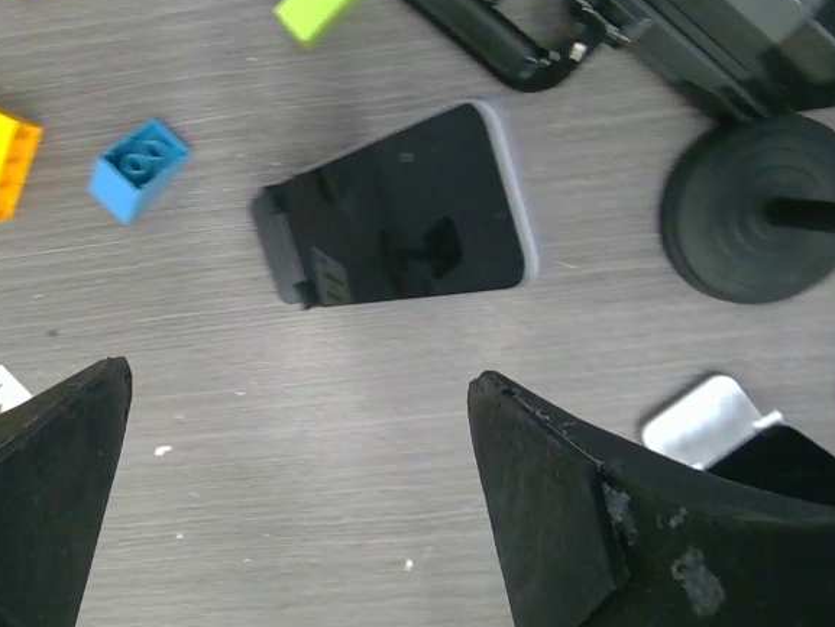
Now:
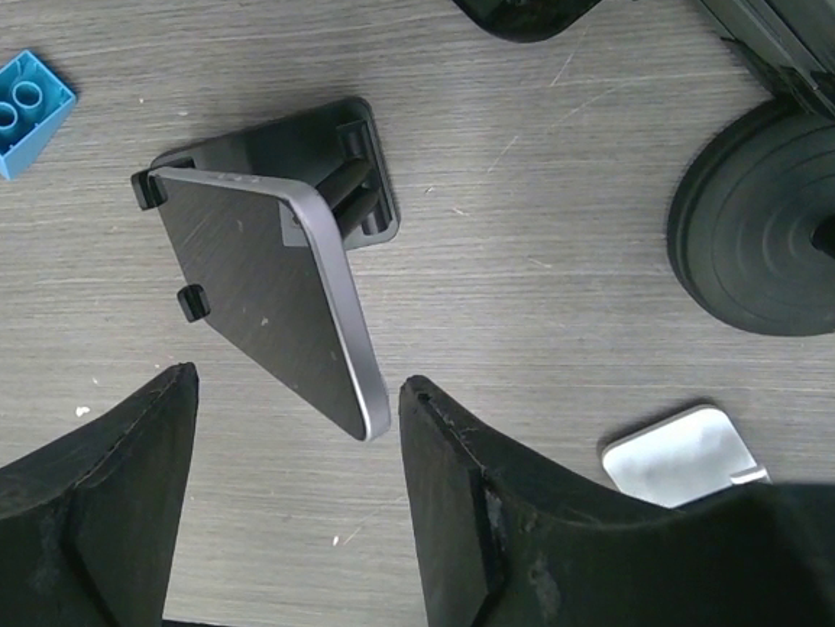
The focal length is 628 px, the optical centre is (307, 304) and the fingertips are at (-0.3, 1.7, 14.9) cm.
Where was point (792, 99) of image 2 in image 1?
[729, 117]
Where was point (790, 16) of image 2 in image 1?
[724, 41]
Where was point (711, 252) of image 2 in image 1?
[697, 237]
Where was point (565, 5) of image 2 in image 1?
[565, 59]
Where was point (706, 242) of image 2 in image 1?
[692, 229]
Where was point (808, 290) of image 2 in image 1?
[772, 259]
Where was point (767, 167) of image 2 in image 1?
[723, 167]
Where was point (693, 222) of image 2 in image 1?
[679, 214]
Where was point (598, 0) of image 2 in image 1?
[589, 53]
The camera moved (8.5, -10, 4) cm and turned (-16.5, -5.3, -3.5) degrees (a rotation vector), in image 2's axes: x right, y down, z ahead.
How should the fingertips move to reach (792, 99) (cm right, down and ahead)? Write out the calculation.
Same point in image 1: (729, 117)
Lens distortion: small
With the camera's turn undone = (729, 117) rotated by (16.5, 5.3, 3.5) degrees = (910, -94)
Parallax in y = -94 - 99 = -193 px
Pixels from centre = -94 - 304 = -398 px
Depth = (focal length × move down - pixels from centre × move ahead) / parallax = (628 × (-10) - (-398) × 4) / (-193) = (-6280 - (-1592)) / (-193) = -4688 / (-193) = 24.3 cm
Right of the camera ≈ 19.0 cm
Down from the camera ≈ -8.1 cm
From the fingertips = (right, down, depth) - fingertips = (19.0, -8.1, 24.3) - (-0.3, 1.7, 14.9) = (19.3, -9.8, 9.4) cm
If I closed now, would that point be between the fingertips? no
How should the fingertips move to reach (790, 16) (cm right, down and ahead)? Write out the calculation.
Same point in image 1: (724, 41)
Lens distortion: small
With the camera's turn undone = (724, 41) rotated by (16.5, 5.3, 3.5) degrees = (934, -205)
Parallax in y = -205 - 16 = -221 px
Pixels from centre = -205 - 304 = -509 px
Depth = (focal length × move down - pixels from centre × move ahead) / parallax = (628 × (-10) - (-509) × 4) / (-221) = (-6280 - (-2036)) / (-221) = -4244 / (-221) = 19.2 cm
Right of the camera ≈ 15.0 cm
Down from the camera ≈ -8.9 cm
From the fingertips = (right, down, depth) - fingertips = (15.0, -8.9, 19.2) - (-0.3, 1.7, 14.9) = (15.3, -10.6, 4.3) cm
If I closed now, would that point be between the fingertips? no
